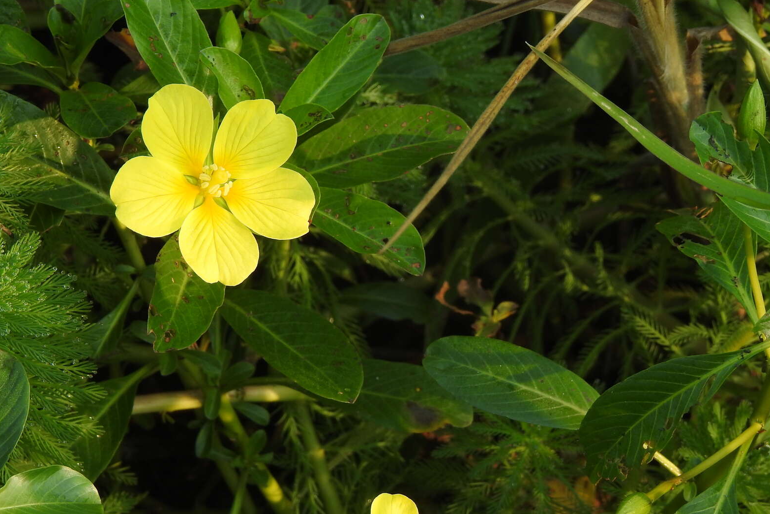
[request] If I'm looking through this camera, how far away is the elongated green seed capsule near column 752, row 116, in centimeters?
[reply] It's roughly 33.0 centimeters from the lens.
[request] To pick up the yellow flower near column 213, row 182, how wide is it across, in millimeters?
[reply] 46 millimeters, roughly.
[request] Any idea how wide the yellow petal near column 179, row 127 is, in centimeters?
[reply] Best guess: 2.2 centimeters.
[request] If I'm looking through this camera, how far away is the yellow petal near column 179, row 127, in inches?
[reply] Around 12.2 inches.
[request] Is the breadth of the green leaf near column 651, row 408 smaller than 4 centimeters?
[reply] Yes
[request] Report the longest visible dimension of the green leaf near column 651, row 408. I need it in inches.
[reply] About 2.1 inches.
